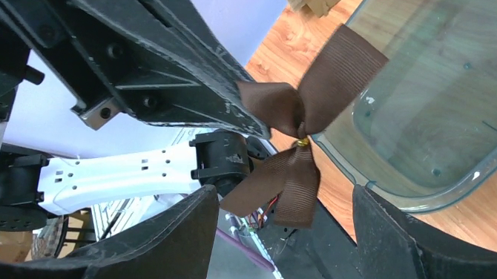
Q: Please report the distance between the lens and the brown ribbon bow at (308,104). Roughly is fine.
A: 119 mm
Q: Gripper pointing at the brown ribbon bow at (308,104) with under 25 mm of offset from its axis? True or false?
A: false
